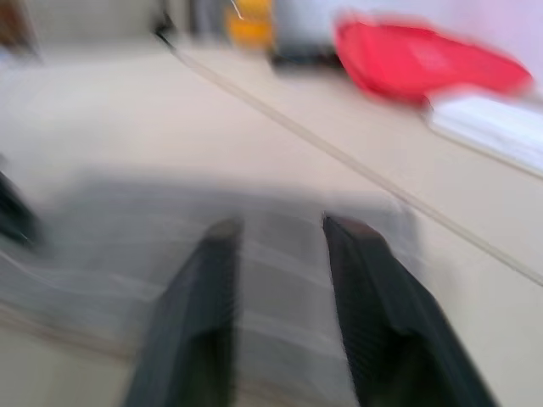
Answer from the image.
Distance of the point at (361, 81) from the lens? The camera is 43.0 cm from the point at (361, 81).
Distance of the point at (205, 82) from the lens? The camera is 45.7 cm from the point at (205, 82).
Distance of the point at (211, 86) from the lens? The camera is 44.3 cm from the point at (211, 86).
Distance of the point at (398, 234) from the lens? The camera is 19.9 cm from the point at (398, 234).
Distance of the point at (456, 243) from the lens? The camera is 19.6 cm from the point at (456, 243).
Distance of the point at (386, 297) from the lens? The camera is 6.2 cm from the point at (386, 297).
